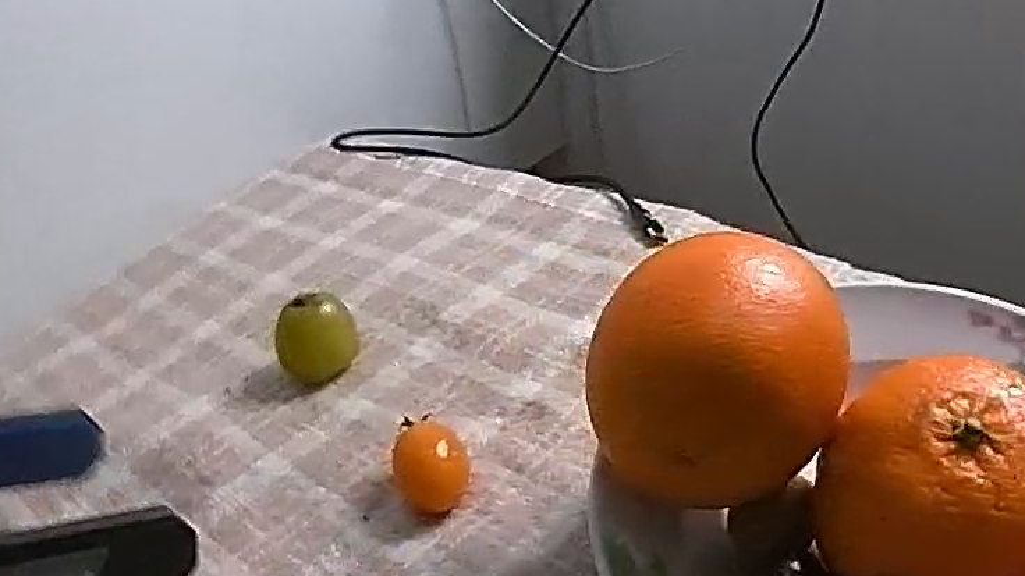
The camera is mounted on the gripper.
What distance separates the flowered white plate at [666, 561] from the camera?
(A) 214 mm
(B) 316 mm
(A)
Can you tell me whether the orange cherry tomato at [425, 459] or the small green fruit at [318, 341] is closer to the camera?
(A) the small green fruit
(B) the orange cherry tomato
(B)
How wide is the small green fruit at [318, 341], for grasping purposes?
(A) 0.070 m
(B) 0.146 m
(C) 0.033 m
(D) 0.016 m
(C)
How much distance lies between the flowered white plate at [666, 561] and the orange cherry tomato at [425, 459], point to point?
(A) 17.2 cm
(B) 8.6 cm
(B)
